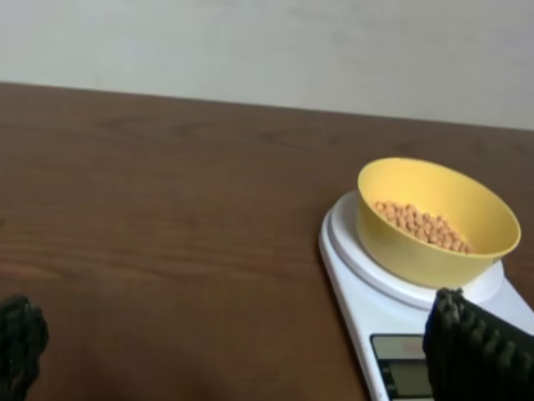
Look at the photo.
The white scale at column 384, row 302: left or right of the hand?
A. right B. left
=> A
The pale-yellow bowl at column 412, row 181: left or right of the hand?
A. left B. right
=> B
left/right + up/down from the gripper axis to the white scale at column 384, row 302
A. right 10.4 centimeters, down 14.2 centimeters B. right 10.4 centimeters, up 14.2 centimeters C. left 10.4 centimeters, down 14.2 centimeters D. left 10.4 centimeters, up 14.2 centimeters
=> A
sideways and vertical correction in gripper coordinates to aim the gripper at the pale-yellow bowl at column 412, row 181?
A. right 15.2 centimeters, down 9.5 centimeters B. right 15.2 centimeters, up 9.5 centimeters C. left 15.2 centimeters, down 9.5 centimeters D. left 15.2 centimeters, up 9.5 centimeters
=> A
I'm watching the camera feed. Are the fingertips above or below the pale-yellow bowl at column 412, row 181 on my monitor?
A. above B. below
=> B
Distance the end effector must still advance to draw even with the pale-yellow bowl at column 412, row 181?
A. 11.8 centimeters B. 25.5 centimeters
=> B
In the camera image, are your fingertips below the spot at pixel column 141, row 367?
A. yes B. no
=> B
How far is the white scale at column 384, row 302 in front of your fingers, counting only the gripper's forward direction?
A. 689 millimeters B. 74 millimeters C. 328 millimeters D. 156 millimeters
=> D
